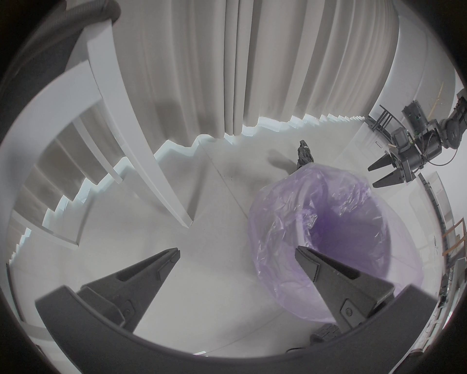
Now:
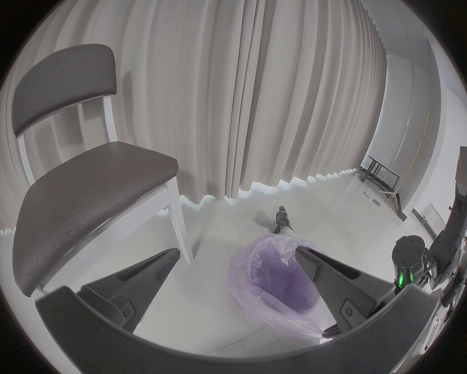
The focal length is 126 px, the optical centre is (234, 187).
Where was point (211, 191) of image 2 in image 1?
[206, 127]
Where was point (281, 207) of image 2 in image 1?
[302, 142]
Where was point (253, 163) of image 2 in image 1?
[260, 87]
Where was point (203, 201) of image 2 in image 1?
[197, 143]
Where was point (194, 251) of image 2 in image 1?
[192, 208]
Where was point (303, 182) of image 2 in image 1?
[315, 120]
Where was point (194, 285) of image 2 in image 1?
[198, 258]
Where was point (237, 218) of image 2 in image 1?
[244, 159]
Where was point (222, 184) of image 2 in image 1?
[219, 115]
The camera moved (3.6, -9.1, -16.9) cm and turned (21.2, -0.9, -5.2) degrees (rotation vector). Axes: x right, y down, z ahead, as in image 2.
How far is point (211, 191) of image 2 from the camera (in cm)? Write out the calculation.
Match in image 1: (206, 127)
Lens distortion: too large to triangulate
Depth ≈ 75.7 cm
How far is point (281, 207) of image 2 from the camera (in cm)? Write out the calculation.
Match in image 1: (302, 142)
Lens distortion: too large to triangulate
Depth ≈ 65.9 cm
